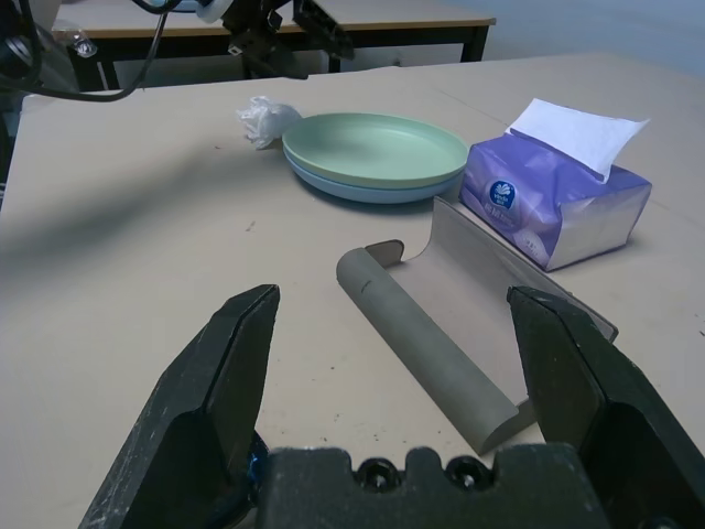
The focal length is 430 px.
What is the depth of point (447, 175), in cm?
38.5
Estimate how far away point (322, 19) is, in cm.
39.8
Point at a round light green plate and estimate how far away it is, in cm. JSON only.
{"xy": [378, 151], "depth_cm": 47.4}
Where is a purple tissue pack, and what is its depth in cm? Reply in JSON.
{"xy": [552, 206], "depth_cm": 32.2}
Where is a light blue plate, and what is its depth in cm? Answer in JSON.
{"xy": [356, 193], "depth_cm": 37.8}
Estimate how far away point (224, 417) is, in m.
0.083
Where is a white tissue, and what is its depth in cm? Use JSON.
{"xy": [590, 138], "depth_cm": 33.9}
